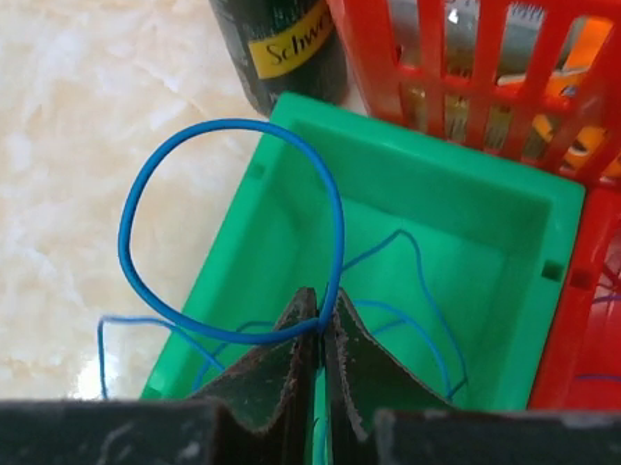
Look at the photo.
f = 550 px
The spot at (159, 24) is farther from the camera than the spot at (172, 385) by 14.3 centimeters.
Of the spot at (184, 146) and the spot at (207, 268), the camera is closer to the spot at (207, 268).
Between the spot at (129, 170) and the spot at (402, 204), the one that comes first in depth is the spot at (402, 204).
